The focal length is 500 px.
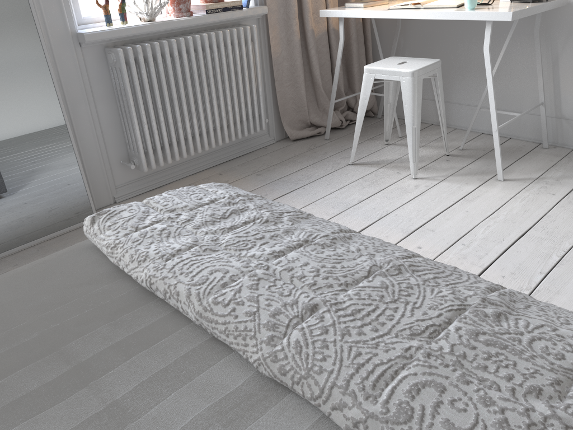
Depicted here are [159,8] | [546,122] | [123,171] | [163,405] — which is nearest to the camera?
[163,405]

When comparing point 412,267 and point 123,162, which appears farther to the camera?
point 123,162

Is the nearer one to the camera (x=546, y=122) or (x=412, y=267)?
(x=412, y=267)

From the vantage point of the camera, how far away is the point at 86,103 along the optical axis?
229cm

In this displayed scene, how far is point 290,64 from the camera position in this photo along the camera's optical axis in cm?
301

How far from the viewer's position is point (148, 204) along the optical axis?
1.06 m

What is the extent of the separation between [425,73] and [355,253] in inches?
74.2

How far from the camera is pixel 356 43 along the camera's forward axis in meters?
3.20

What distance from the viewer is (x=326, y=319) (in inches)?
25.4

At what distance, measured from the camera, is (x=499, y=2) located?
97.2 inches

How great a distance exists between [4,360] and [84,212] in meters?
1.71

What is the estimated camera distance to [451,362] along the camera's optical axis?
0.56m

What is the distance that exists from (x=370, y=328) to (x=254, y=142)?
257 centimetres

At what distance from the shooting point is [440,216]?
2.15 m

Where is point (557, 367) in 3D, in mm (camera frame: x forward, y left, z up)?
(549, -300, -170)

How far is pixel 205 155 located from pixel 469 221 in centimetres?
151

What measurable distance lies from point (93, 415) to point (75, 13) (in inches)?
84.7

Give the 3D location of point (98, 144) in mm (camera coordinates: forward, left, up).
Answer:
(2384, 902, 329)

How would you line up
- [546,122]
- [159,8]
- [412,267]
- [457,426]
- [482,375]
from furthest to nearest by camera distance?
[546,122], [159,8], [412,267], [482,375], [457,426]

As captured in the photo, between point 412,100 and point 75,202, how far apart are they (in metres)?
1.66

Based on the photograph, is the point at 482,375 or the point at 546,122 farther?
the point at 546,122

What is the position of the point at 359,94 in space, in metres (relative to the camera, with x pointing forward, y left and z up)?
(3.34, -0.49, 0.80)

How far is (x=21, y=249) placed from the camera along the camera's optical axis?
7.07ft
